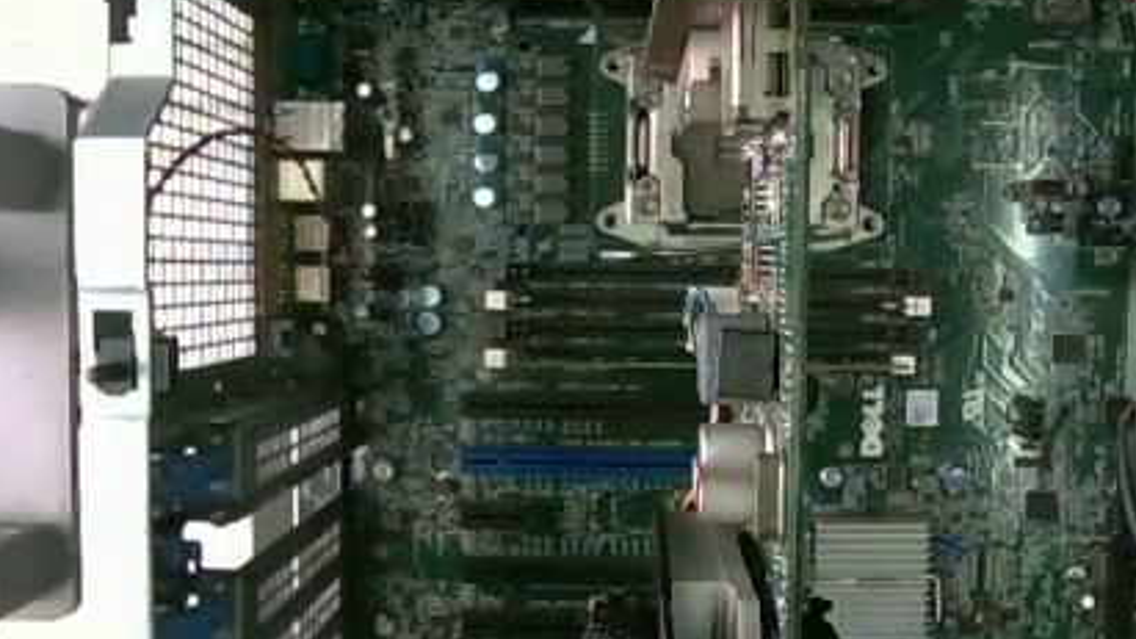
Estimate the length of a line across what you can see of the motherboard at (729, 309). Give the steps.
True size ≈ 30.1 cm
Opposite edges: (297, 315), (1124, 305)
Size in pixels = sqrt((1124 - 297)^2 + (315 - 305)^2) = 827 px
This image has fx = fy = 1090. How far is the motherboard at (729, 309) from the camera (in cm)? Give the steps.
Depth = focal length * true size / size in pixels = 1090 * 30.1 / 827 = 39.7 cm
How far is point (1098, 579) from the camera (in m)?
0.403
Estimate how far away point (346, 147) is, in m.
0.395
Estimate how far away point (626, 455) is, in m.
0.400
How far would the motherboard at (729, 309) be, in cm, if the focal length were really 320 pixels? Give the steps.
Depth = focal length * true size / size in pixels = 320 * 30.1 / 827 = 11.6 cm
